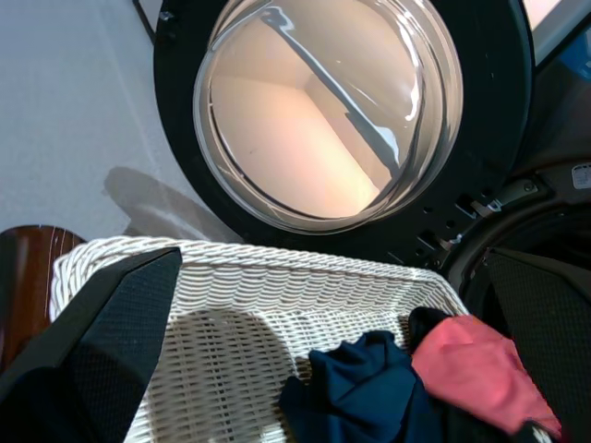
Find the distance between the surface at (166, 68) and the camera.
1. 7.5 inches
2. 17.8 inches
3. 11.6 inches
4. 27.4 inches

2

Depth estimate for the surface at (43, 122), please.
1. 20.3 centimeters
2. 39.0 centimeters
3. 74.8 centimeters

3

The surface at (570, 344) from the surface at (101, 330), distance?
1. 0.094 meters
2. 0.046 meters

1

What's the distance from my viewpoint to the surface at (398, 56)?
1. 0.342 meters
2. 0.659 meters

1

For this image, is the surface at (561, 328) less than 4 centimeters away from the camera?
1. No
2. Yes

1

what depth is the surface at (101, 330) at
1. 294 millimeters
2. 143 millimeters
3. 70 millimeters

3

